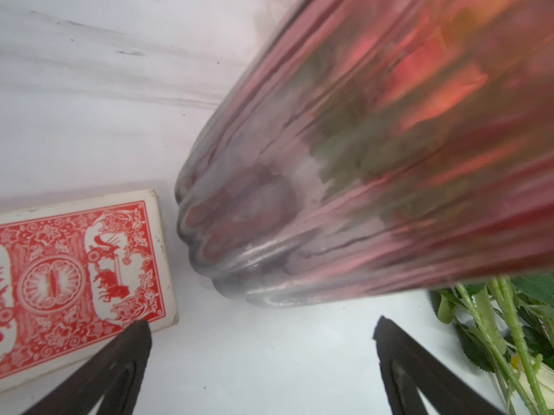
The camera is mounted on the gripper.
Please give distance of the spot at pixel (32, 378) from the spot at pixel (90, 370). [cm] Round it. 5 centimeters
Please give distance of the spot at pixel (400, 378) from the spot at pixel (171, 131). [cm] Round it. 16 centimeters
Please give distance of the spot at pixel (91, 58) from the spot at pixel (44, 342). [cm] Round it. 15 centimeters
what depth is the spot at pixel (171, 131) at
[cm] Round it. 15 centimeters
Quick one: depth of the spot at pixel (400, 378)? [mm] 86 millimeters
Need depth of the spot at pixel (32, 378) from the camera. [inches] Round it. 3 inches
